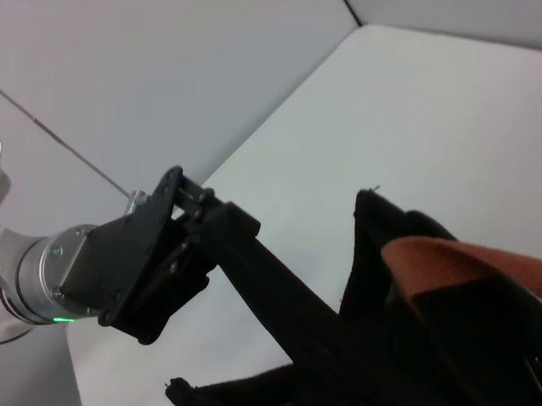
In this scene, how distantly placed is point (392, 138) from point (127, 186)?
14.40 inches

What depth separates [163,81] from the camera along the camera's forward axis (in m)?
0.707

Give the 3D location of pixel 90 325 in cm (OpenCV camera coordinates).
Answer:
(-23.1, 15.7, 69.7)

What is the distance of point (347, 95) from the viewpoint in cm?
67.5

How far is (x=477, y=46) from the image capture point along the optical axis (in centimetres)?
58.2

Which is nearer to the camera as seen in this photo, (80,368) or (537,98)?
(537,98)

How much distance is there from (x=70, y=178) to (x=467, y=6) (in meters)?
0.511

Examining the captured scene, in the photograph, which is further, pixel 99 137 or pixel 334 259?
pixel 99 137

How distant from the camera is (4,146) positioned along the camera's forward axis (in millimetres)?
648

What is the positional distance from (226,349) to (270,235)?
5.21 inches

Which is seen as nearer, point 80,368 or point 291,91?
point 80,368

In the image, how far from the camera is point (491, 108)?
0.511m

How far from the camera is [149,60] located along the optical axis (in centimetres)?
68.8

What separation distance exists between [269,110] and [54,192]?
314 millimetres

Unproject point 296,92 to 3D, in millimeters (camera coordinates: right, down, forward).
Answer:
(35, -156, 760)

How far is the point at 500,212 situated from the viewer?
433 millimetres

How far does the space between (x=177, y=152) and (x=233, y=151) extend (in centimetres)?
8.4

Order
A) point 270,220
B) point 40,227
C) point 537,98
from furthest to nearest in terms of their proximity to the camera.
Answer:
point 40,227 > point 270,220 > point 537,98

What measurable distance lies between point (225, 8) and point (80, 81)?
0.677 feet

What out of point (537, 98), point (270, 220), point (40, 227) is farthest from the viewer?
point (40, 227)

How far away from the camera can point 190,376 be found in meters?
0.532

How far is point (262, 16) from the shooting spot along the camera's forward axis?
0.735 metres

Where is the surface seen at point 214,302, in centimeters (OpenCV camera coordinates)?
(-6.0, 10.7, 58.1)
